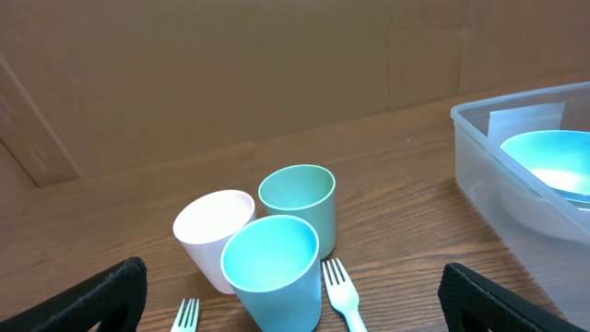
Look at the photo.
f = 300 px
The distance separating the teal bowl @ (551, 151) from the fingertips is 37 cm.
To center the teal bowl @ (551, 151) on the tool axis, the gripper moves 29 cm right and 6 cm down.
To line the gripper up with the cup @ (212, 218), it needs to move 8 cm left.
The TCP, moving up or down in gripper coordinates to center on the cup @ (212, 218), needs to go 11 cm down.
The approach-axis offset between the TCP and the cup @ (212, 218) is 18 cm.
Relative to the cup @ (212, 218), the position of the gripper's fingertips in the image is lower.
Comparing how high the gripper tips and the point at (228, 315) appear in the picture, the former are higher.
